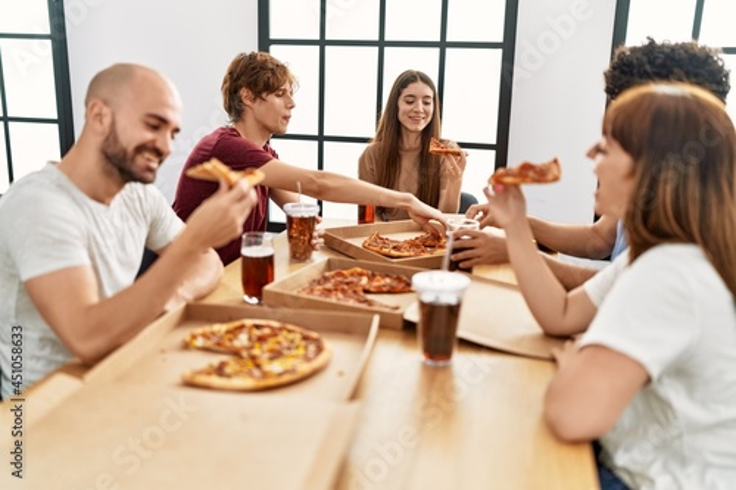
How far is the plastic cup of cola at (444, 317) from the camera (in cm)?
132.8
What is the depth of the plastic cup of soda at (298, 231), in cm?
208.8
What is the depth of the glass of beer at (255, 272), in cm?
169.7
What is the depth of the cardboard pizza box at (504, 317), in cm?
155.4
